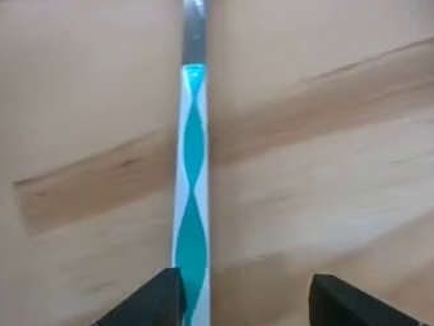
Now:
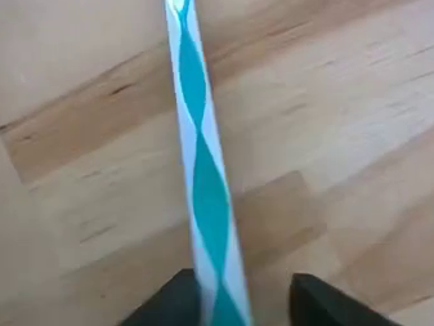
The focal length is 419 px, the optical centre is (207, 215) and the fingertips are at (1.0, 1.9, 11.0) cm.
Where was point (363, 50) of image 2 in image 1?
[349, 156]
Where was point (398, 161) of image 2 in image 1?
[366, 254]
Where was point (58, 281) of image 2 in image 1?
out of view
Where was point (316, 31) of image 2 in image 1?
[310, 135]
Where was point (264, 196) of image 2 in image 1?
[243, 274]
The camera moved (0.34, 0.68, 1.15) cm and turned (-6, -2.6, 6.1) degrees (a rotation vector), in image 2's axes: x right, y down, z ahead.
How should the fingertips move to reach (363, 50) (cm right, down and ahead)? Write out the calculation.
In image 1: (349, 156)
Lens distortion: small
Without the rotation = (349, 156) rotated by (6, 2.6, -6.1) degrees = (364, 93)
Parallax in y = 93 - 50 = 43 px
Pixels from centre = 93 - 215 = -122 px
Depth = (focal length × move down - pixels from centre × move ahead) / parallax = (419 × 0.68 - (-122) × 1.15) / 43 = (284.92 - (-140.3)) / 43 = 425.22 / 43 = 9.9 cm
Right of the camera = (x - centre x) × depth / focal length = (363 - 207) × 9.9 / 419 = 3.7 cm
Down from the camera = (y - centre y) × depth / focal length = (50 - 215) × 9.9 / 419 = -3.9 cm
From the fingertips = (right, down, depth) - fingertips = (3.7, -3.9, 9.9) - (1.0, 1.9, 11.0) = (2.7, -5.8, -1.1) cm
Between the fingers? no
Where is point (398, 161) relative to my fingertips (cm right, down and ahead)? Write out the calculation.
In image 1: (366, 254)
Lens distortion: small
Without the rotation = (366, 254) rotated by (6, 2.6, -6.1) degrees = (389, 192)
Parallax in y = 192 - 161 = 31 px
Pixels from centre = 192 - 215 = -23 px
Depth = (focal length × move down - pixels from centre × move ahead) / parallax = (419 × 0.68 - (-23) × 1.15) / 31 = (284.92 - (-26.45)) / 31 = 311.37 / 31 = 10.0 cm
Right of the camera = (x - centre x) × depth / focal length = (398 - 207) × 10.0 / 419 = 4.6 cm
Down from the camera = (y - centre y) × depth / focal length = (161 - 215) × 10.0 / 419 = -1.3 cm
From the fingertips = (right, down, depth) - fingertips = (4.6, -1.3, 10.0) - (1.0, 1.9, 11.0) = (3.6, -3.2, -1.0) cm
Between the fingers? no
